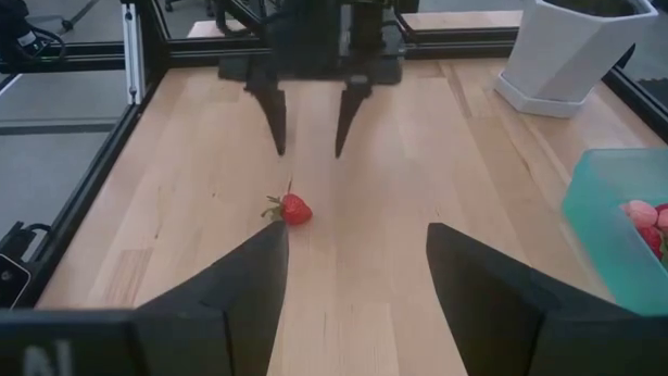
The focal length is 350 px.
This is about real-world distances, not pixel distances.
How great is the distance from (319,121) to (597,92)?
16.74 inches

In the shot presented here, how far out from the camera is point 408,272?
0.339 m

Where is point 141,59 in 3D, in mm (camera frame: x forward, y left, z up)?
(544, 303, 203)

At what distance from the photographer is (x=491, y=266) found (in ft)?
0.247

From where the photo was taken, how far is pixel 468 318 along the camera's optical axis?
0.081m

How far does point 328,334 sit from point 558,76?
0.425 meters

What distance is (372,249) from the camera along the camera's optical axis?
35.7 cm

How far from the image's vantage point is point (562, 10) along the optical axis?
1.324 feet

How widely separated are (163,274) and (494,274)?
34.0 cm

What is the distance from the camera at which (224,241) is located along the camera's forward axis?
36.5cm

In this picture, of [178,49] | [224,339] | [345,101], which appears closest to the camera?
[224,339]

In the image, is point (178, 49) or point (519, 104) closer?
point (519, 104)

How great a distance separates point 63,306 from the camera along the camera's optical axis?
1.044 feet

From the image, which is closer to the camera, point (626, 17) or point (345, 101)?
point (345, 101)

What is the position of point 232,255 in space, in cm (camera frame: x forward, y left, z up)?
(8.2, 2.3, -1.6)

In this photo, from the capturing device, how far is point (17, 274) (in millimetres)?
311

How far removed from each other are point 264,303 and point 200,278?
1.7 centimetres

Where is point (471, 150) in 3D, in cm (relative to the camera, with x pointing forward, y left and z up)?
(45.5, -17.7, 4.8)

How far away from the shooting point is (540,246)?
35.6 centimetres

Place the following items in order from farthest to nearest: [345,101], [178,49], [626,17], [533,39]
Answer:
1. [178,49]
2. [533,39]
3. [626,17]
4. [345,101]

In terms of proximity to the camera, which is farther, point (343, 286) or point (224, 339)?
point (343, 286)

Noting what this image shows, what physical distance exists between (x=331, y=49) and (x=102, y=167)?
33.3 centimetres

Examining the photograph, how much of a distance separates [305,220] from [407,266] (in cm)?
11.4
